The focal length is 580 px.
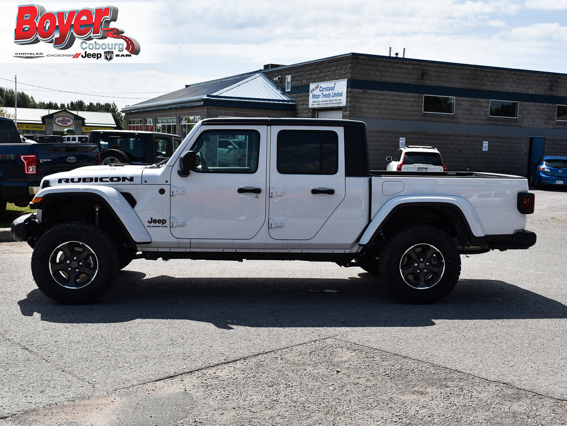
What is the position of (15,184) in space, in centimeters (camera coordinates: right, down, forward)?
(-487, -52, 1055)

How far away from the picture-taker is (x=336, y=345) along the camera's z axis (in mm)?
5035

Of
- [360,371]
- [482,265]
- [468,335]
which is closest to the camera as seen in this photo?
[360,371]

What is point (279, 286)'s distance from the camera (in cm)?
735

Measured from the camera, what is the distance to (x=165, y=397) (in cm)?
394

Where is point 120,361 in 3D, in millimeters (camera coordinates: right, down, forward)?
(-1283, 1169, 4578)

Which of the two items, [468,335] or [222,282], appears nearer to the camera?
[468,335]

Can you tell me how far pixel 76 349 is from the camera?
191 inches

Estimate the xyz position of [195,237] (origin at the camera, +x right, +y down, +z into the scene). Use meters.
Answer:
(-0.97, 0.27, 6.39)

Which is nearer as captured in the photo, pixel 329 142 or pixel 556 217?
pixel 329 142

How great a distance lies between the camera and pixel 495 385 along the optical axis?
4.24 meters

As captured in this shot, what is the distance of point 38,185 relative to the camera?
10.7m

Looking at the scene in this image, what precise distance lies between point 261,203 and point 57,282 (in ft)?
7.69

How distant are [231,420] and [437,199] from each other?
374 centimetres

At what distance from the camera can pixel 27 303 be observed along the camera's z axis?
6223mm

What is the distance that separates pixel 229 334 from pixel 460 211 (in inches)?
116

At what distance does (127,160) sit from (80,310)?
9.00 metres

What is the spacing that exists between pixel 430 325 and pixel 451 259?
1.00 m

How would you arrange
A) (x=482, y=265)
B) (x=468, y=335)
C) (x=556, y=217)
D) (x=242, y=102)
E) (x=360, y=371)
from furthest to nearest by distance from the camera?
1. (x=242, y=102)
2. (x=556, y=217)
3. (x=482, y=265)
4. (x=468, y=335)
5. (x=360, y=371)

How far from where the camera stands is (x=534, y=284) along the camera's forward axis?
25.6 ft

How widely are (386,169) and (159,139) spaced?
14235 millimetres

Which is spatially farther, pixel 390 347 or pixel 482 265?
pixel 482 265

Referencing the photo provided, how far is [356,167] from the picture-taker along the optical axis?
21.5ft
